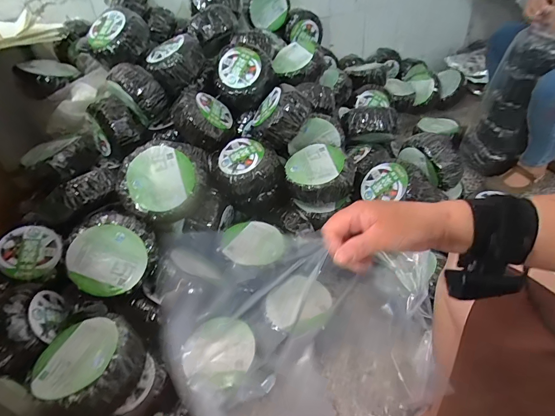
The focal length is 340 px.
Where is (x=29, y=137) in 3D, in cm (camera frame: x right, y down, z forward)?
(-87.6, -24.8, 118.7)

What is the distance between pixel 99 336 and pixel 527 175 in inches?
54.89

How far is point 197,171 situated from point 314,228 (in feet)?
1.202

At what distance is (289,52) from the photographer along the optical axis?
1196 millimetres

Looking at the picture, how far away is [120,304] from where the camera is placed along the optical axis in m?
0.810

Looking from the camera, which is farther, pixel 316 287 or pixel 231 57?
pixel 231 57

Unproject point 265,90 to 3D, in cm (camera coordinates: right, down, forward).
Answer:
(-3.6, -36.8, 104.6)

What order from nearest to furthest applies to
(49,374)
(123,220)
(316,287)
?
(49,374) → (123,220) → (316,287)

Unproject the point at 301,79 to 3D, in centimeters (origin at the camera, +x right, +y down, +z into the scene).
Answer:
(8.4, -45.3, 118.0)

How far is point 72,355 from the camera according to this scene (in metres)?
0.676

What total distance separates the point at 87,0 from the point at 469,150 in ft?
5.035

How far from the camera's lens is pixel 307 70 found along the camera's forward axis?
1137 millimetres

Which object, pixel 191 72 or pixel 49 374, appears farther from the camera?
pixel 191 72

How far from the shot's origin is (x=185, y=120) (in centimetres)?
96.9

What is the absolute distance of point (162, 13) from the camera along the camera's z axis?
116.1 centimetres

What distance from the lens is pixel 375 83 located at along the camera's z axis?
1410mm

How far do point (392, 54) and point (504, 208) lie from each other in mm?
1582

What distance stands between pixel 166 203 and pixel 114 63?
0.514 m

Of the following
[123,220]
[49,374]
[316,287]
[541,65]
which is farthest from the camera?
[541,65]

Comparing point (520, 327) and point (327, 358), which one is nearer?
point (520, 327)

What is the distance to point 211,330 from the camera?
778 mm

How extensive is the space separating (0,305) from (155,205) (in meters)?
0.369

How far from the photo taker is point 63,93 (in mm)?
1042
